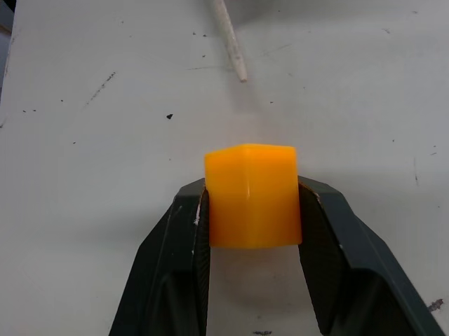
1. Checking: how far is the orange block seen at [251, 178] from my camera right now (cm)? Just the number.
8.0
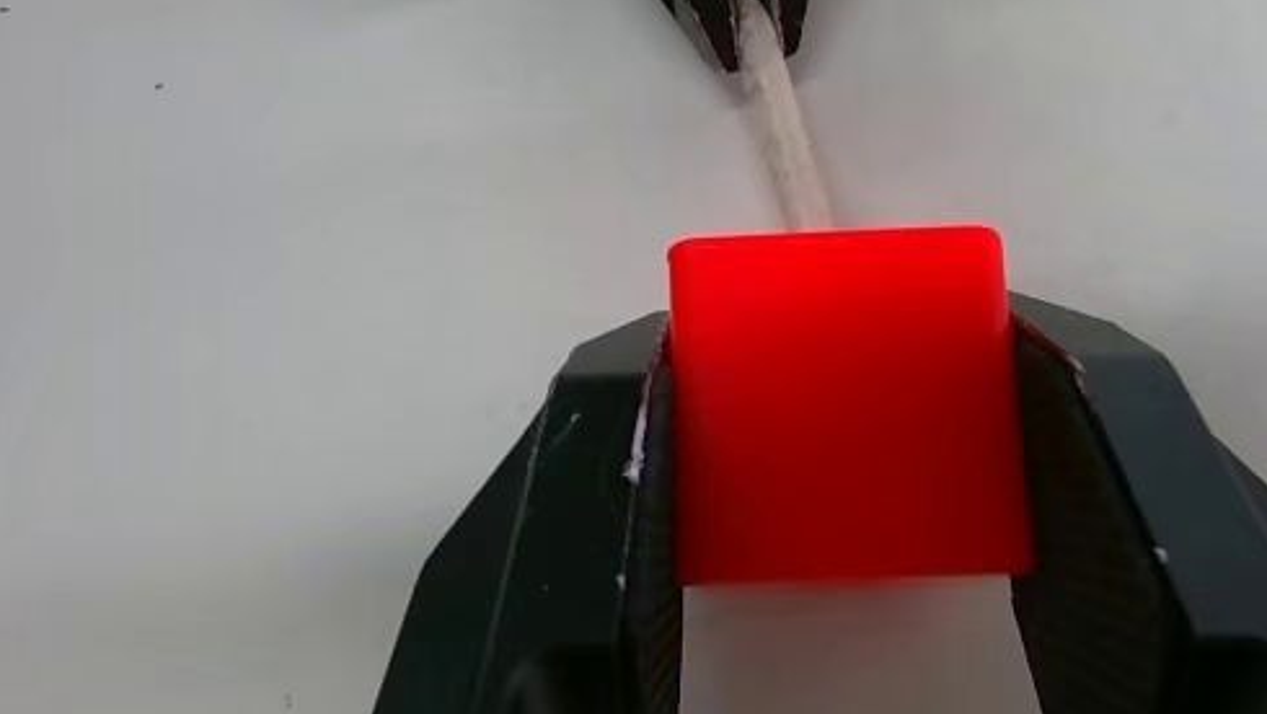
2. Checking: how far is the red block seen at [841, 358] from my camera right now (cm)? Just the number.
8.2
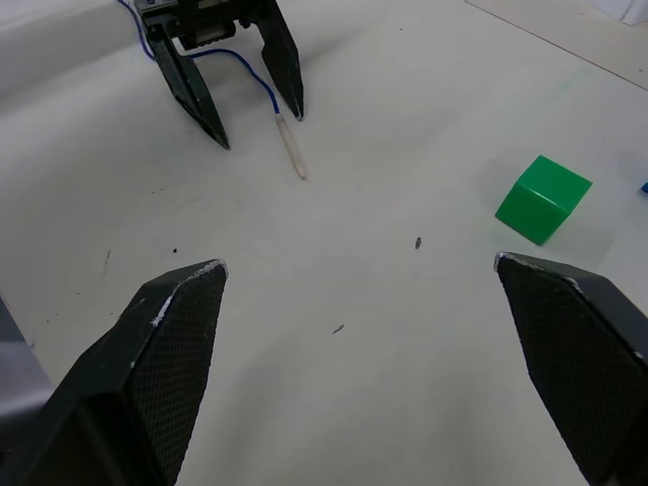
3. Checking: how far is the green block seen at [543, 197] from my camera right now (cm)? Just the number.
19.3
